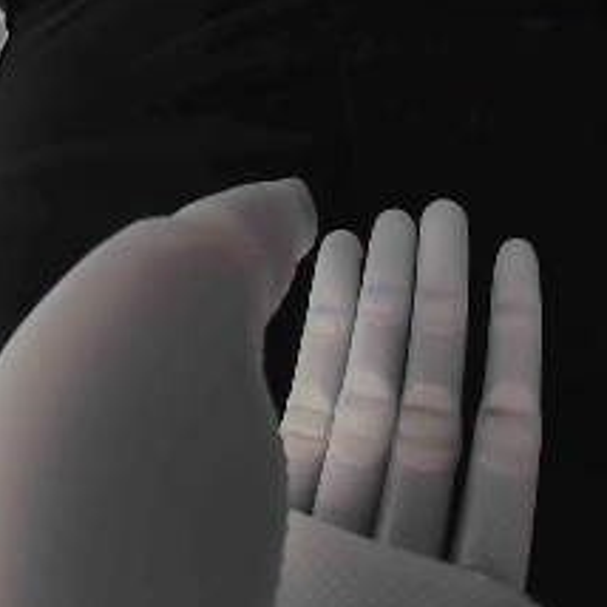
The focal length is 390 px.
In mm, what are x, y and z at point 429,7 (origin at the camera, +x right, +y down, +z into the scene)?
(247, -431, 628)

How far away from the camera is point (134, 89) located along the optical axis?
0.784 metres

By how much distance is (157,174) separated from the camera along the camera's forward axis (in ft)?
2.315

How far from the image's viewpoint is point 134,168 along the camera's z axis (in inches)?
28.59

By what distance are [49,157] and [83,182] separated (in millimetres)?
188

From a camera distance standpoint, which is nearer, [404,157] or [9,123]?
[404,157]

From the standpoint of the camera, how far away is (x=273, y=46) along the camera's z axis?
700mm

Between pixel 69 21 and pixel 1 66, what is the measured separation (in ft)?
1.337

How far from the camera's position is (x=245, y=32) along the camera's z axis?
72.8 cm

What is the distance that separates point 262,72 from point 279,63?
3.5cm

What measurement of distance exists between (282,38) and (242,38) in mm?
90

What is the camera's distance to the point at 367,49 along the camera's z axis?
643 mm

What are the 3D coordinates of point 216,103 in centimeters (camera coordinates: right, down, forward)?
(-15.9, -31.6, 70.5)

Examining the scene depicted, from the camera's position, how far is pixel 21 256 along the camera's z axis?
77.9 cm

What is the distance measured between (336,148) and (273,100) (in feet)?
0.494

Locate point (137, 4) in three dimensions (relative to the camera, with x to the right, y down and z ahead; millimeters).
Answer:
(-418, -664, 866)

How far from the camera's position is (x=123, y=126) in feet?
2.518

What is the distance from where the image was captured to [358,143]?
2.000ft

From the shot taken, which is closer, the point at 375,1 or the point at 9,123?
the point at 375,1

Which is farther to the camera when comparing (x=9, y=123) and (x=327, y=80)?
(x=9, y=123)

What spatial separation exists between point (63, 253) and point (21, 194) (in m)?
0.291
